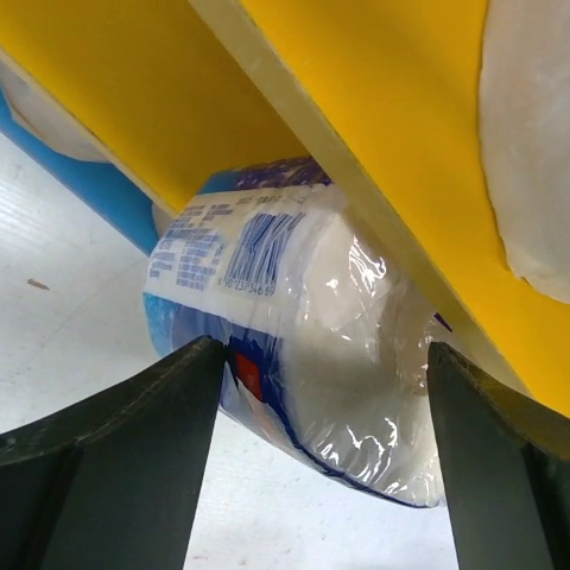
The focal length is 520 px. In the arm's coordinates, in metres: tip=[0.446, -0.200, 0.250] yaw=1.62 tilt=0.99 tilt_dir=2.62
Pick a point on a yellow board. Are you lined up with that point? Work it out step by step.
Yellow board: pixel (362, 65)
Where the gripper would land if lowered straight down: (322, 349)
Offset right in the image ≈ -0.021 m (measured in the arm's xy plane; from this camera angle, the point appears right of the landing spot)
Offset up in the image ≈ 0.065 m
Image right, in the arm's axes = (cos(yaw), sin(yaw)) = (cos(1.62), sin(1.62)) = (-0.049, 0.999)
Image up, in the arm's axes = (-sin(yaw), cos(yaw)) = (-0.999, -0.049)
Move = offset right * image right + offset up * image up = -0.021 * (-0.049, 0.999) + 0.065 * (-0.999, -0.049) = (-0.064, -0.024) m
New position = tip + move = (0.446, -0.200) + (-0.064, -0.024) = (0.382, -0.224) m
Length of the move = sqrt((-0.064)^2 + (-0.024)^2) = 0.068 m
Lined up (within 0.02 m)? 0.068 >= 0.02, so no
